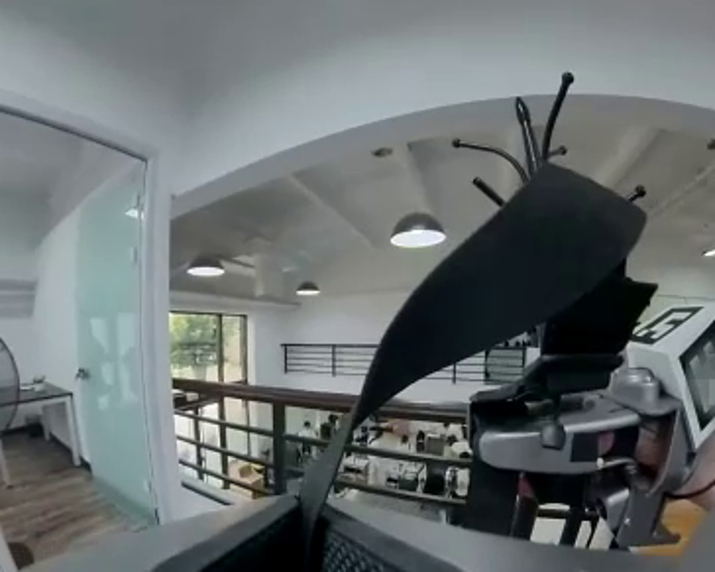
Depth of the point at (105, 268) from the viewer? Use a full sentence. -> Relative to the camera, the point at (105, 268) sits at a depth of 1.50 m.
Estimate how far from the lens the point at (109, 514) is. Use a full sentence. -> The camera depth at the point at (109, 514) is 1.20 m.
Which is the more distant of the point at (73, 423) and the point at (103, 425)? Use a full sentence. -> As for the point at (73, 423) and the point at (103, 425), the farther away is the point at (73, 423).
Distance of the point at (75, 111) from the lens? Use a full sentence. -> In camera coordinates, the point at (75, 111) has a depth of 1.02 m.
Give me the depth of the point at (275, 116). Use a full sentence. -> The point at (275, 116) is at a depth of 1.45 m.
Report the depth value at the point at (105, 527). Use a full sentence. -> The camera depth at the point at (105, 527) is 1.07 m.
